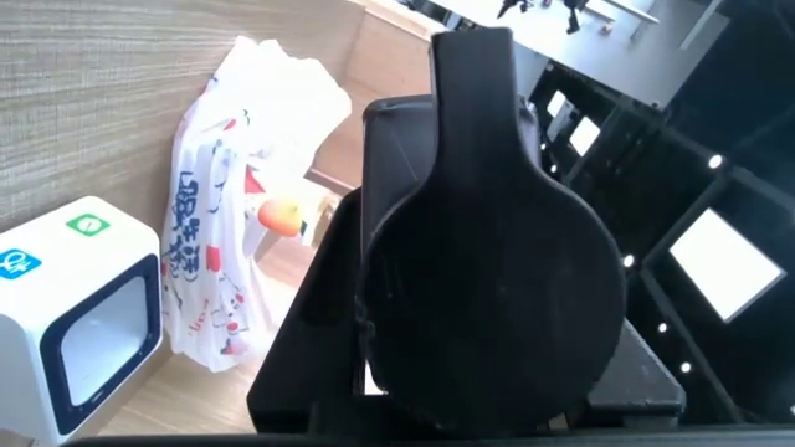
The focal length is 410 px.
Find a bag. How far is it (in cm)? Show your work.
Pixel: (250, 137)
Opposite edges: (172, 182), (299, 224)
Span in pixels = sqrt((299 - 172)^2 + (224 - 182)^2) = 134 px
Real span ≈ 11.3 cm
Distance from the camera = focal length * real span / span in pixels = 410 * 11.3 / 134 = 34.6 cm
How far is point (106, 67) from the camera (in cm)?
22.9
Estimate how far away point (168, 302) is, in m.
0.409
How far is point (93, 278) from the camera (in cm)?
20.7
